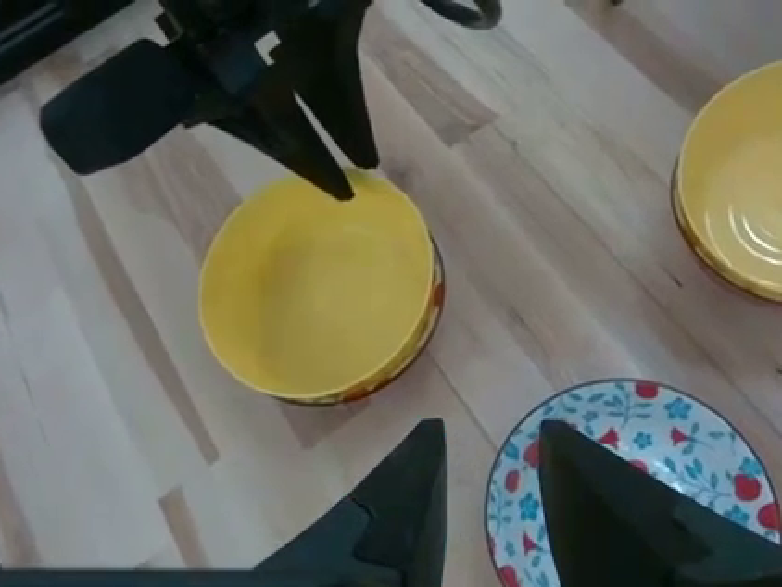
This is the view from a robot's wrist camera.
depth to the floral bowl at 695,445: 0.276 m
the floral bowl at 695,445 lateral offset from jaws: right 0.110 m
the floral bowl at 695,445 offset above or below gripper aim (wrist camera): down 0.089 m
